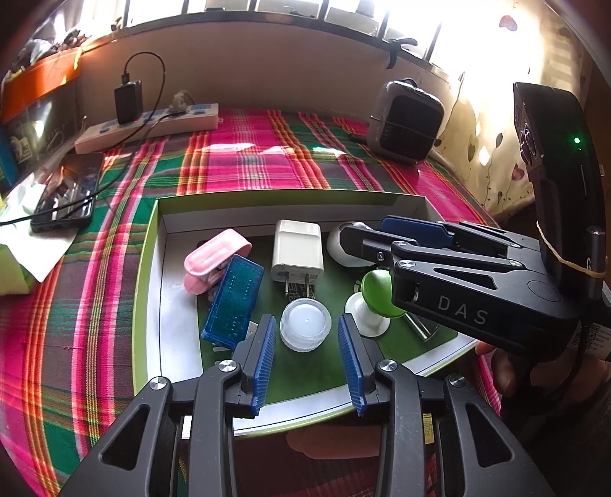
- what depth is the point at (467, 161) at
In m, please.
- 0.475 metres
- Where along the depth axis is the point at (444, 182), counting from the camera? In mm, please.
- 364 millimetres
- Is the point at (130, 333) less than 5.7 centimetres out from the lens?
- nope
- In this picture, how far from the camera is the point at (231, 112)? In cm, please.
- 36.1 centimetres
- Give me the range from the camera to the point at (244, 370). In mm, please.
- 77 millimetres
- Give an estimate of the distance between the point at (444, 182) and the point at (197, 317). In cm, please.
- 43.7 centimetres
